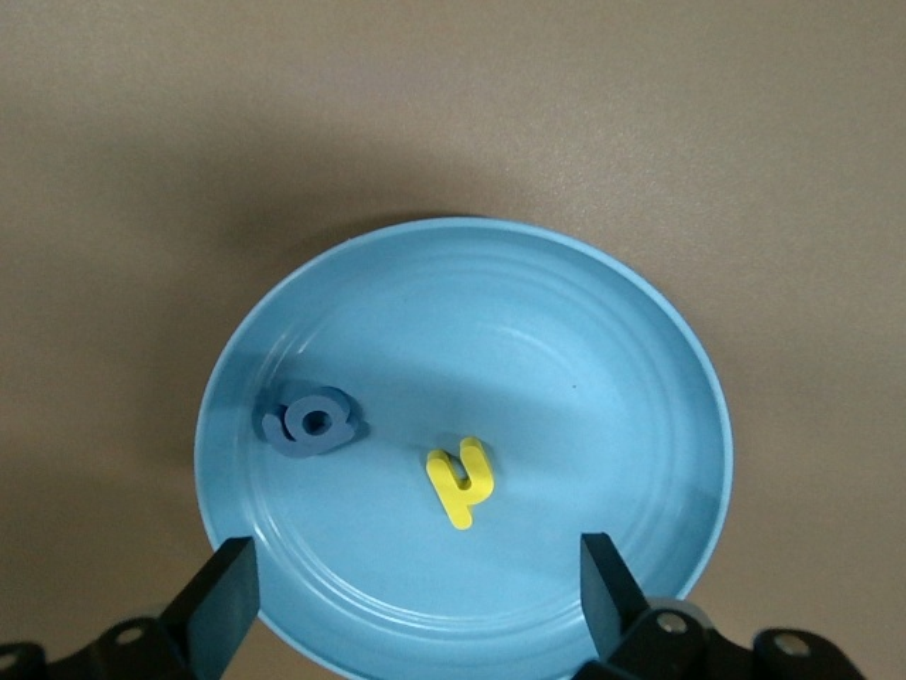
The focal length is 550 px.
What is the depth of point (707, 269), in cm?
20.4
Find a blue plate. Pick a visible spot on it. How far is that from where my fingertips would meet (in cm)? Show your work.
Where the fingertips would meet: at (419, 541), depth ≈ 16.4 cm
Blue plate: at (637, 367), depth ≈ 20.8 cm
Forward = object depth - fingertip depth = 20.8 - 16.4 = 4.4 cm
Right of the fingertips ≈ 8.0 cm
Down from the fingertips ≈ -5.0 cm
Total distance = √(forward² + right² + down²) = √(4.4² + 8.0² + (-5.0)²) = 10.4 cm
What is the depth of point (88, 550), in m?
0.237
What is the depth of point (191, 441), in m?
0.223
